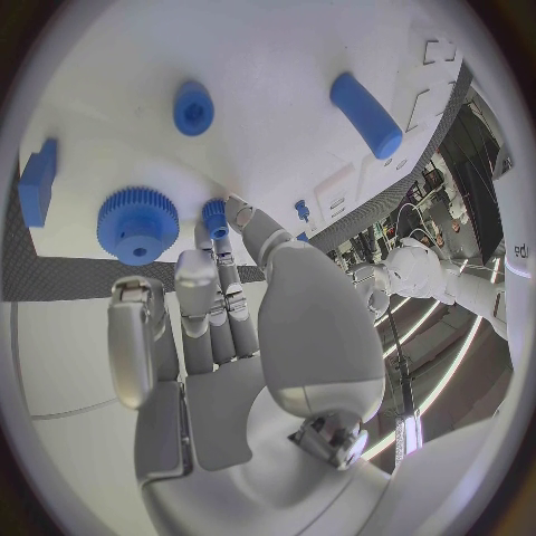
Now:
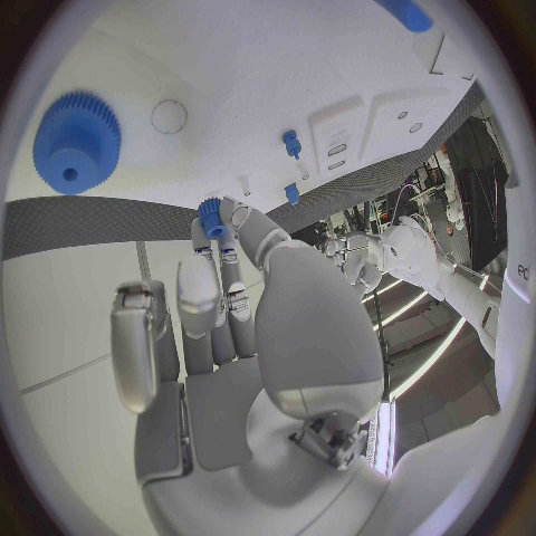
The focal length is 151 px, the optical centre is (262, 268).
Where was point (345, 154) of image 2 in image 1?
[344, 203]
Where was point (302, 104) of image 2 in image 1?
[308, 183]
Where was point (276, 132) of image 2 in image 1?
[290, 204]
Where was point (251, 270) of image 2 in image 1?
hidden
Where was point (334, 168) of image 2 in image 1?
[336, 214]
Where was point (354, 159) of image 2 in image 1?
[352, 203]
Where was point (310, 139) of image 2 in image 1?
[316, 201]
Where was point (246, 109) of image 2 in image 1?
[269, 196]
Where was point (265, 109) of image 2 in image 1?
[282, 193]
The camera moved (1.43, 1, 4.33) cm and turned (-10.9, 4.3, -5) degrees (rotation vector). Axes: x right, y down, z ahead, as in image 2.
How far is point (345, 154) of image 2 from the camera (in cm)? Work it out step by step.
Same point in image 1: (344, 203)
Lens distortion: too large to triangulate
Estimated depth ~ 16.2 cm
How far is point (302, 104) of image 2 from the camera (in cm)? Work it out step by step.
Same point in image 1: (308, 183)
Lens distortion: too large to triangulate
Estimated depth ~ 9.2 cm
